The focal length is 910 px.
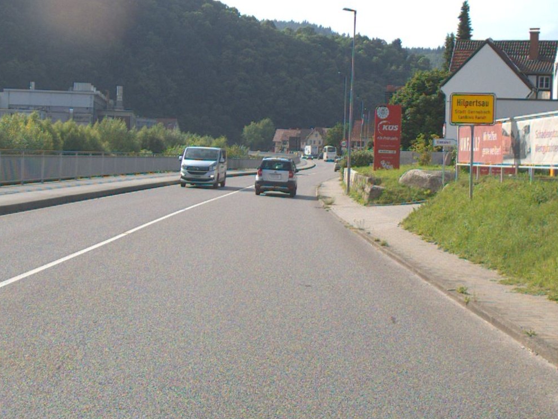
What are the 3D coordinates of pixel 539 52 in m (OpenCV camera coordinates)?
(20.72, -11.98, 72.98)

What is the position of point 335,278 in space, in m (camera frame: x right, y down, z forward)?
(0.73, 0.83, 11.78)

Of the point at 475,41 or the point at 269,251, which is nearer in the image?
the point at 269,251

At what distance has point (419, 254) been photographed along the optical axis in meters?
14.6

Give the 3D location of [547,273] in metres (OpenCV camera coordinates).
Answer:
(3.34, 0.75, 11.55)

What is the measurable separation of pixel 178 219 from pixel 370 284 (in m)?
9.96

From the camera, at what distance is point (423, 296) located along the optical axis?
34.0 ft

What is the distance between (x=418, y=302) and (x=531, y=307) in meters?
1.16

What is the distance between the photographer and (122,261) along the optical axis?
40.7 feet

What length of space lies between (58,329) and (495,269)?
23.0ft

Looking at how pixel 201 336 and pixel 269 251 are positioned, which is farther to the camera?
pixel 269 251

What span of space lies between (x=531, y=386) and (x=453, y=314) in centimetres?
290

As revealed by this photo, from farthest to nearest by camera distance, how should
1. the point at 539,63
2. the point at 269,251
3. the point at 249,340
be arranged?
the point at 539,63, the point at 269,251, the point at 249,340

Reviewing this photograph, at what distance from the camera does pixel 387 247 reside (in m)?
16.3

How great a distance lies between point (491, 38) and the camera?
7565 cm

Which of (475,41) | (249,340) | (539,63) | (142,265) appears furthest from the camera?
(475,41)

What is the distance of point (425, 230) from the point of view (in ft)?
62.1

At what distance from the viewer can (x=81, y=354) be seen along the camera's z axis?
665 cm

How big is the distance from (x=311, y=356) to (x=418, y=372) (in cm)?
86

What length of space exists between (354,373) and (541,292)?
4.77 metres

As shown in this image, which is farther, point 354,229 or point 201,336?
point 354,229

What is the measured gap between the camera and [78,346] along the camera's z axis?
6956 mm

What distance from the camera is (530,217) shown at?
47.0 ft
